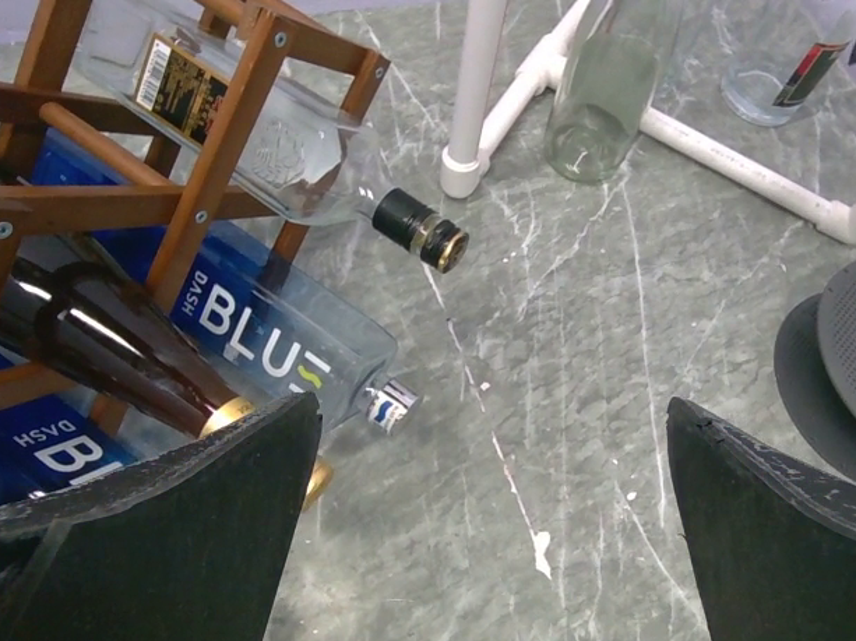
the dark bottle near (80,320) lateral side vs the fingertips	left
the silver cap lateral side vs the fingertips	left
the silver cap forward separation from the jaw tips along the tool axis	13cm
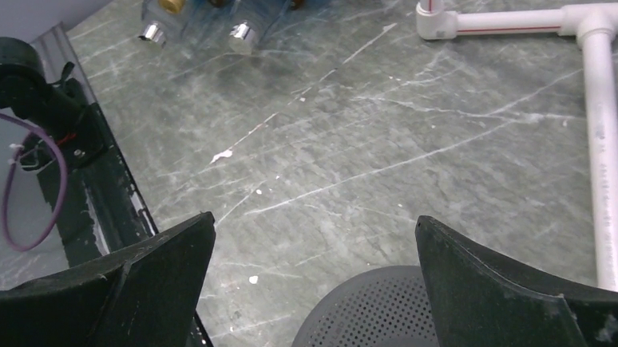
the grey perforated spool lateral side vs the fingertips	right
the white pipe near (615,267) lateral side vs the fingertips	right
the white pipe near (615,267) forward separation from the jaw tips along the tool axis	5cm
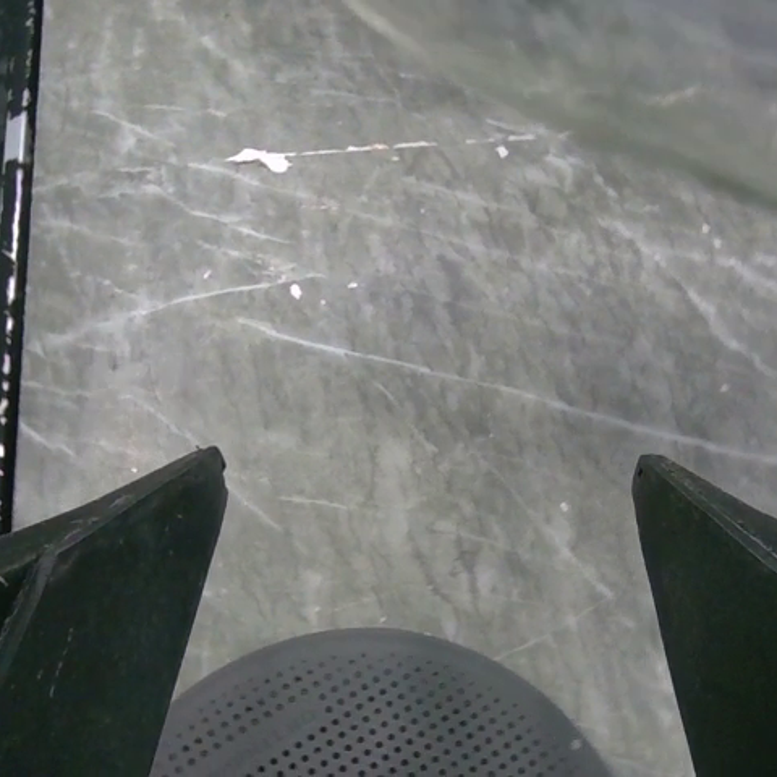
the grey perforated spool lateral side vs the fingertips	left
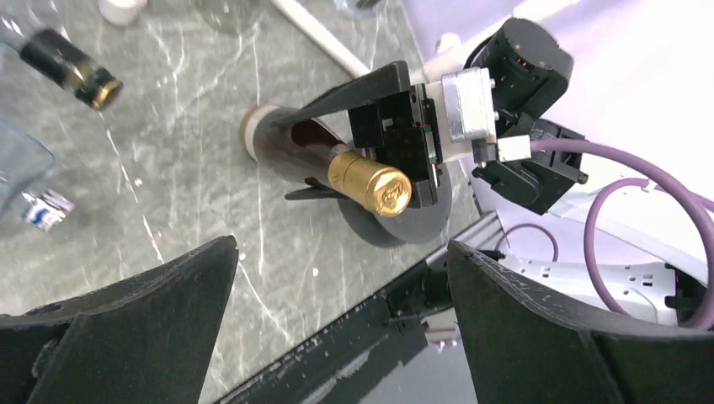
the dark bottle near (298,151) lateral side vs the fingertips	left
